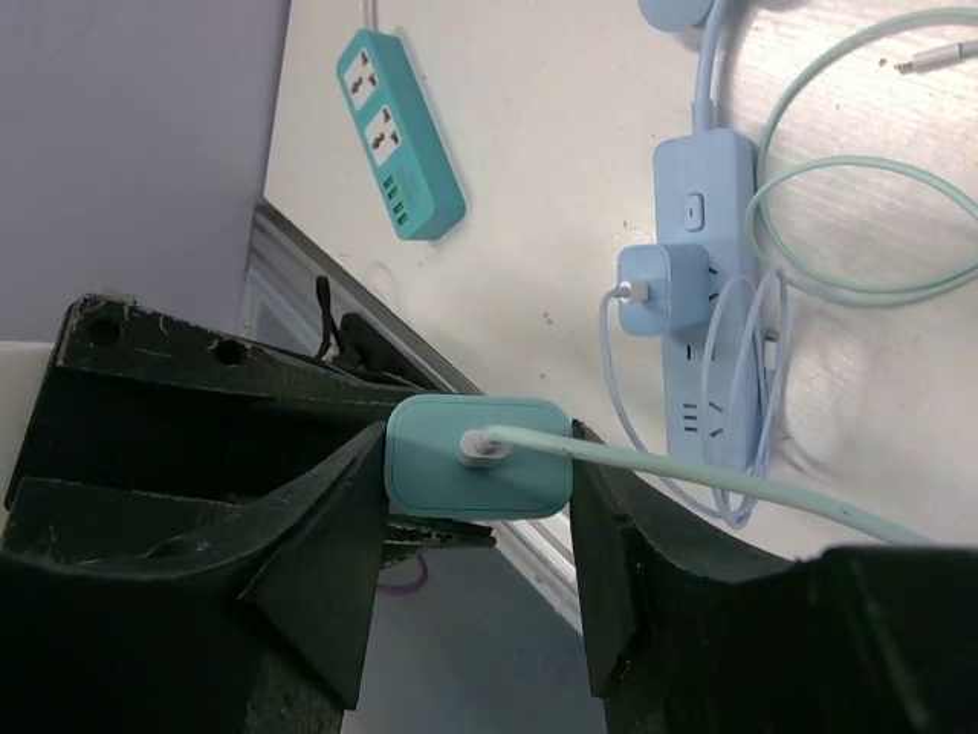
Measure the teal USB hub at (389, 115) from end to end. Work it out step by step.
Physical size ≈ 16.4 cm
Edge pixels: (356, 33), (438, 237)
Size in pixels = √((438 − 356)² + (237 − 33)²) = 220 px
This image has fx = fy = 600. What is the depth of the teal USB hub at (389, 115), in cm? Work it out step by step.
Depth = focal length × physical size ÷ size in pixels = 600 × 16.4 ÷ 220 = 44.7 cm
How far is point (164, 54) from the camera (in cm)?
51.2
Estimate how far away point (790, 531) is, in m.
0.318
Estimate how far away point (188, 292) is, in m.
0.649
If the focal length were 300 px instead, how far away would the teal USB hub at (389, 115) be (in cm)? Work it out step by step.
Depth = focal length × physical size ÷ size in pixels = 300 × 16.4 ÷ 220 = 22.4 cm
